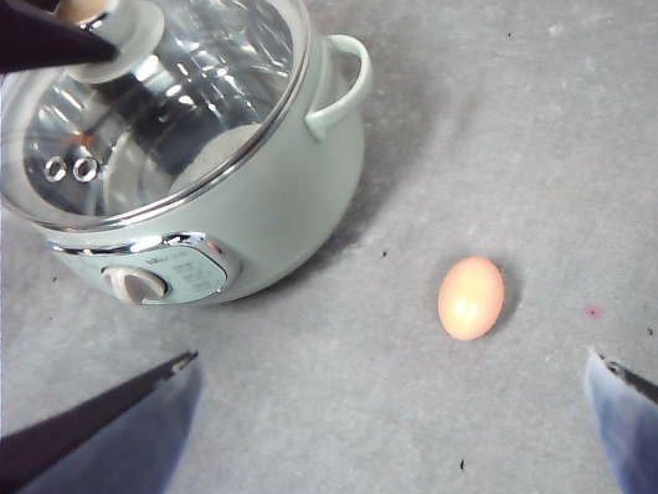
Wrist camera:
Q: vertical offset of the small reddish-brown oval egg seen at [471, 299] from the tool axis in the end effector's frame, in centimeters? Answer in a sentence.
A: The up/down offset of the small reddish-brown oval egg seen at [471, 299] from the tool axis, in the gripper frame, is 8.4 centimetres down.
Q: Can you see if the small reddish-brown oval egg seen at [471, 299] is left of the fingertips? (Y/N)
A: N
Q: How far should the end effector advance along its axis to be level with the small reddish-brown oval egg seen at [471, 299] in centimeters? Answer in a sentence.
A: The fingertips would draw level with the small reddish-brown oval egg seen at [471, 299] after a forward move of 21.4 centimetres.
